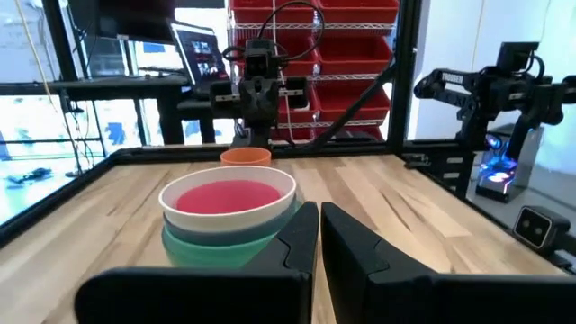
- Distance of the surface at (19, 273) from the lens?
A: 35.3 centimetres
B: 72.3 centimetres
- A
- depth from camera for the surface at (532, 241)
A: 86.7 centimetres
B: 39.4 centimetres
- B
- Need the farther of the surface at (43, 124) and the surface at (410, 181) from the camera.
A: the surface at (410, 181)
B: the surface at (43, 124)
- B
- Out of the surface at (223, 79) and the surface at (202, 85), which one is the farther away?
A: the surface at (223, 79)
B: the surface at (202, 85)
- A
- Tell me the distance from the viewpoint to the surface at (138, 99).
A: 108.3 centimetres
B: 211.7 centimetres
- A
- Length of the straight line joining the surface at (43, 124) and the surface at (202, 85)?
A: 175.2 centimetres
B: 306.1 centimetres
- B
